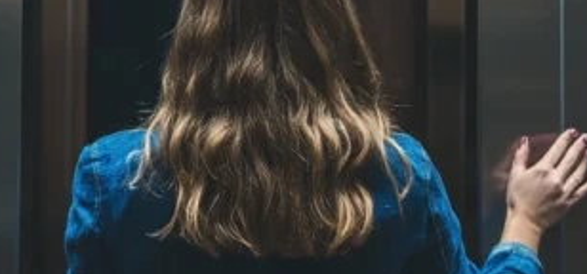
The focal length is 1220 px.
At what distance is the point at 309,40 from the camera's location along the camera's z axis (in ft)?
5.35

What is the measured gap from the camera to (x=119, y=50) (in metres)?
2.80

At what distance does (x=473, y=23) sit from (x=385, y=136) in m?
1.19

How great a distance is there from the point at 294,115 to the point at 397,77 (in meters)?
1.25

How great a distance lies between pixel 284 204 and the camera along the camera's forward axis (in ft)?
5.16

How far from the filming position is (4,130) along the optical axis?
8.98 ft

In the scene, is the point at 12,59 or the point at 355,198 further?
the point at 12,59

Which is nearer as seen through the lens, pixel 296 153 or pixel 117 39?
pixel 296 153

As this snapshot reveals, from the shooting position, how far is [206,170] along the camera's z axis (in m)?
1.59

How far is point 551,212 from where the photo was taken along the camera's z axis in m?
2.08

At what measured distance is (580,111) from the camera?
8.93ft

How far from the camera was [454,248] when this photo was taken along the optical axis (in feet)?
5.72

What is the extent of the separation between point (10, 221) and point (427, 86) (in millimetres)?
994

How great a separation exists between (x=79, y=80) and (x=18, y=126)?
17 centimetres

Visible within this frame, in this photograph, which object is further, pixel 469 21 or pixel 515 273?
pixel 469 21

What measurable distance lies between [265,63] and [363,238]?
0.86 feet

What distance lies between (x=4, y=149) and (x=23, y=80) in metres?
0.16

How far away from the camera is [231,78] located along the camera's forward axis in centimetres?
160

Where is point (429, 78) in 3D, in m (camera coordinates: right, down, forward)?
(0.31, -0.13, 2.81)

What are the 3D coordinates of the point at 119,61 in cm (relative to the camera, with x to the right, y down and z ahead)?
(-40, -17, 280)

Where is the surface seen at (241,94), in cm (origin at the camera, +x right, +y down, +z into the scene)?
(-7, -6, 161)
